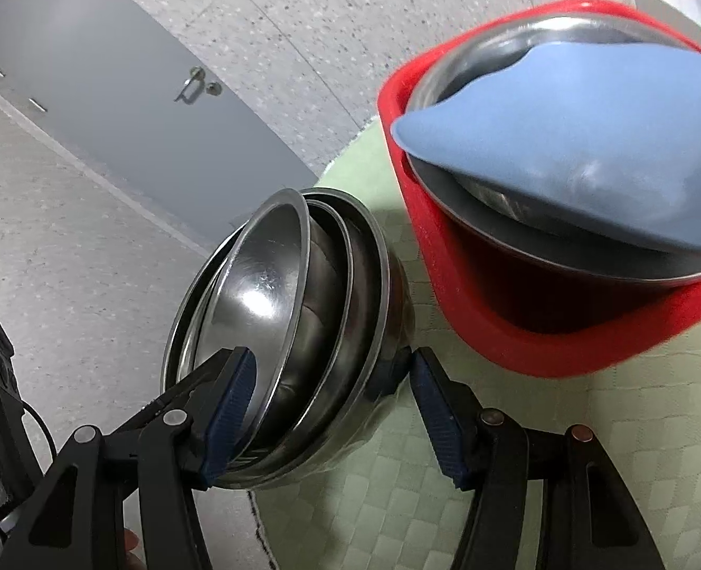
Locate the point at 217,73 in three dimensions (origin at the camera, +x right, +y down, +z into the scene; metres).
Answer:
(-0.364, -0.588, 0.712)

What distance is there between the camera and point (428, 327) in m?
0.195

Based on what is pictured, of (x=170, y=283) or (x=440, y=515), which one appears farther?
(x=170, y=283)

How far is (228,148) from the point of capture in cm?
105.3

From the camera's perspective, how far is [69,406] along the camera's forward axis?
2.945 ft

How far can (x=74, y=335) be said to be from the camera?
984 mm

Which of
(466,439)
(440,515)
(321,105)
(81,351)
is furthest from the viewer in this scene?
(81,351)

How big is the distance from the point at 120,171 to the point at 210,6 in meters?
0.970

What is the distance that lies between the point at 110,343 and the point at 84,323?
150 mm

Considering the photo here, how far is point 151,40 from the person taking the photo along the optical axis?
619 mm

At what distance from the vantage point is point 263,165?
1.128 m

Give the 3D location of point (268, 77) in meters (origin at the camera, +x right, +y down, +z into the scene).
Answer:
(-0.213, -0.558, 0.733)

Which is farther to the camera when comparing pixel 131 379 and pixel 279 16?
pixel 131 379

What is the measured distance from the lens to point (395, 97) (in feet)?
0.582

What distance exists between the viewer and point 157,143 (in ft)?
3.328

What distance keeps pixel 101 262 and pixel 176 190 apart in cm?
48.2

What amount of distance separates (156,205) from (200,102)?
72.7 centimetres
